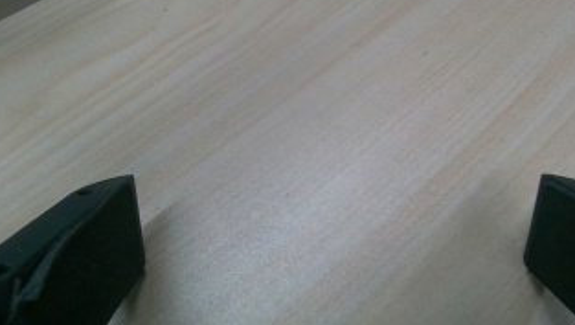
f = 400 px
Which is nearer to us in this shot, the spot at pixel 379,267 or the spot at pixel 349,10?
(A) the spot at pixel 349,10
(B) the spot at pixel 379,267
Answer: B
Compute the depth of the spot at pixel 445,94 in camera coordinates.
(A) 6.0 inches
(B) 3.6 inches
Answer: A
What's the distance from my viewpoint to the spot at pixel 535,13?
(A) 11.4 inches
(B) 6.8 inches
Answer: B
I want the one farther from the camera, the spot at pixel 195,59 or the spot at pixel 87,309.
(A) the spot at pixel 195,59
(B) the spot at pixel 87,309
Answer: A
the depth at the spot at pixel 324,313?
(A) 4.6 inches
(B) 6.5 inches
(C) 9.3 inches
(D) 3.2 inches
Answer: A
